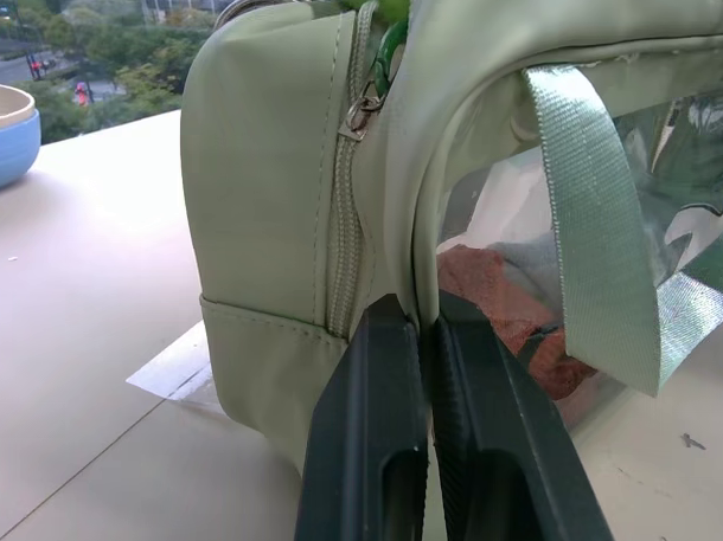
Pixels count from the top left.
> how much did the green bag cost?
can't tell from the photo
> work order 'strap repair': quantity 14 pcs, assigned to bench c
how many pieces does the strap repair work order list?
14 pcs
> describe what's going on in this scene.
a black gripper is holding the edge of a pale green bag that sits on a white surface. the bag has a clear panel with some reddish-brown and grey material showing through it. trees and a road are visible in the background.
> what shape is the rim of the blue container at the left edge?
round
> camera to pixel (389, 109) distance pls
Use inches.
roughly 3.8 in
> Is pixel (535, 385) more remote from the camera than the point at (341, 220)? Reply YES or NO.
NO
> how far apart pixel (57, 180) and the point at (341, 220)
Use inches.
roughly 17.3 in
